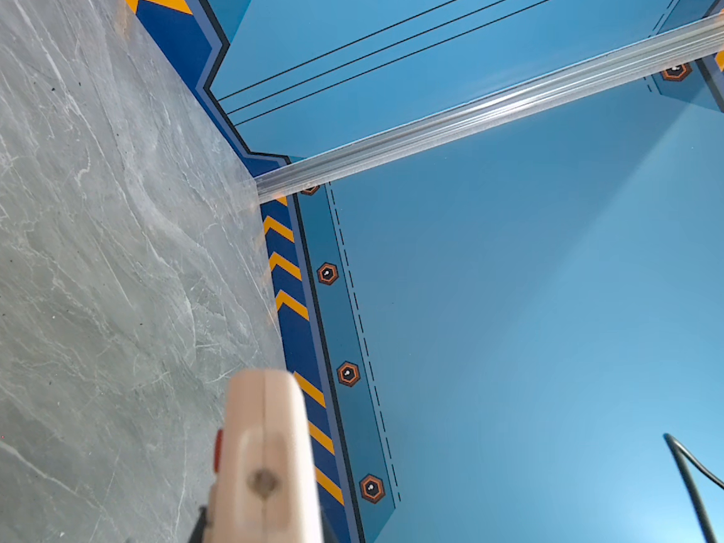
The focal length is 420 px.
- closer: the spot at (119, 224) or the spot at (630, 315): the spot at (119, 224)
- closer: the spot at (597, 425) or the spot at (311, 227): the spot at (597, 425)
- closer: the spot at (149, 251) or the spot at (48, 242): the spot at (48, 242)
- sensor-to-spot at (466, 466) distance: 78.4 cm
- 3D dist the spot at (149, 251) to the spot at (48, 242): 12.9 cm
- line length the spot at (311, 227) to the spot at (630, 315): 57.6 cm
